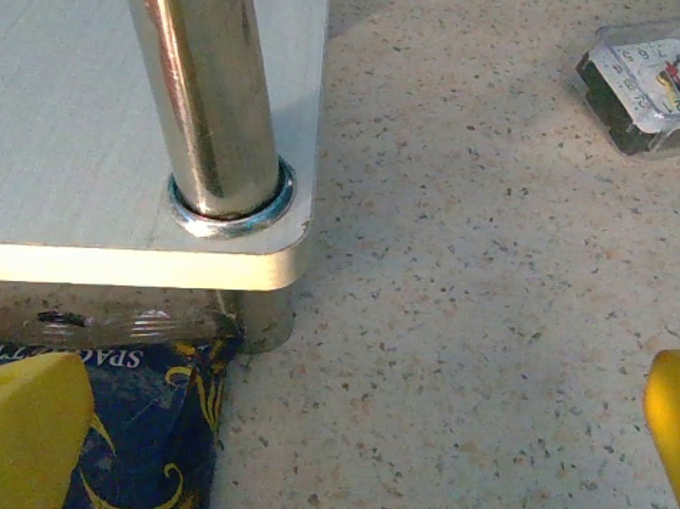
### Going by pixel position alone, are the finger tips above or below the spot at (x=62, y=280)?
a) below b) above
a)

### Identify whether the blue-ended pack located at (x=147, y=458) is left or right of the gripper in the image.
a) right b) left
b)

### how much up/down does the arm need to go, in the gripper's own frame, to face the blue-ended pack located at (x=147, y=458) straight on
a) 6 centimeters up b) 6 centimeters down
b)

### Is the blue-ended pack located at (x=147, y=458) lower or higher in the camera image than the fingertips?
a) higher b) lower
b)

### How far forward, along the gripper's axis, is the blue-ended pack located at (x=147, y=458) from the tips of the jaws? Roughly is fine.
3 centimeters

